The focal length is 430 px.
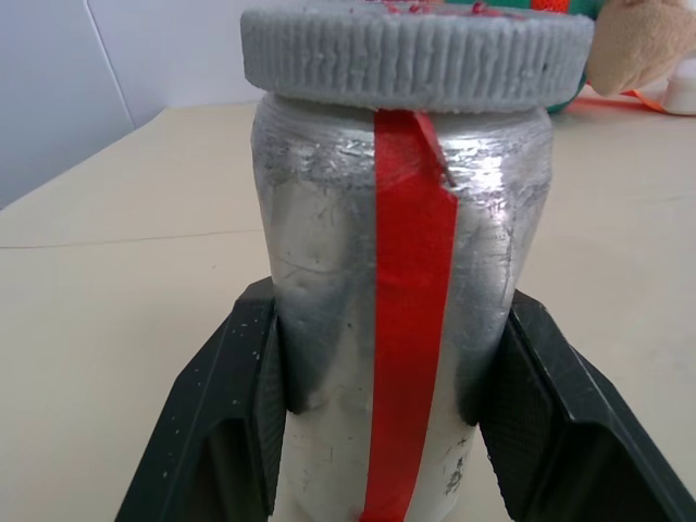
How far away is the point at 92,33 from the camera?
62.0 centimetres

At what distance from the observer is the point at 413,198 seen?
56mm

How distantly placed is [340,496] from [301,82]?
75mm

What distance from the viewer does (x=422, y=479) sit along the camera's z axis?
80mm

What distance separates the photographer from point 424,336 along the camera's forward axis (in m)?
0.062

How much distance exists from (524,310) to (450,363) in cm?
1.7

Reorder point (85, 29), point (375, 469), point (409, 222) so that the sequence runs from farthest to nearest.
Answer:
point (85, 29)
point (375, 469)
point (409, 222)

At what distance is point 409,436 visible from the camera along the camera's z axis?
0.072 metres

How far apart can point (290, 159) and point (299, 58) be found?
0.013m

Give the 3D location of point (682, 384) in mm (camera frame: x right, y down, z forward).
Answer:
(100, 36, 127)

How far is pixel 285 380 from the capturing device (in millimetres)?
80

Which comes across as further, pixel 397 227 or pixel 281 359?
pixel 281 359

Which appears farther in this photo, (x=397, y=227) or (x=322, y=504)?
(x=322, y=504)

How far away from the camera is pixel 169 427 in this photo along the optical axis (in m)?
0.059

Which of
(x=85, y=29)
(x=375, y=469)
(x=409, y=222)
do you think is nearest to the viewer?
(x=409, y=222)

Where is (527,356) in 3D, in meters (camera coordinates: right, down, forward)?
(0.027, 0.014, 0.065)

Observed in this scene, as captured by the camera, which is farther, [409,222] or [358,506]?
[358,506]

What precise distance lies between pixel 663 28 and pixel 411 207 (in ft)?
1.166

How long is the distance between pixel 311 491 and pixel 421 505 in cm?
2.3

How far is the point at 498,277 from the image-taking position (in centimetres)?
6.2

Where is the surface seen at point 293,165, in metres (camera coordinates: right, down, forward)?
(-0.007, -0.013, 0.059)

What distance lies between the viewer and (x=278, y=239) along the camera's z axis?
6.4 centimetres
